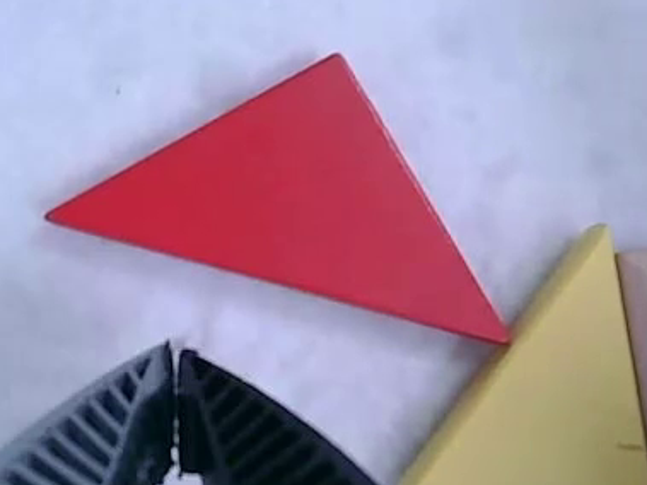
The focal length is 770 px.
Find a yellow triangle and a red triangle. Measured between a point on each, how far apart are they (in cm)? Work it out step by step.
Yellow triangle: at (543, 460), depth ~ 14.8 cm
Red triangle: at (296, 204), depth ~ 15.3 cm
Difference across the image ~ 6.8 cm
Depth difference = 15.3 - 14.8 = 0.5 cm
Distance = sqrt(difference across the image**2 + depth difference**2) = sqrt(6.8**2 + 0.5**2) = 6.8 cm
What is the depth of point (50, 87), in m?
0.163
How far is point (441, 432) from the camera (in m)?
0.153
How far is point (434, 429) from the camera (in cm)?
15.7
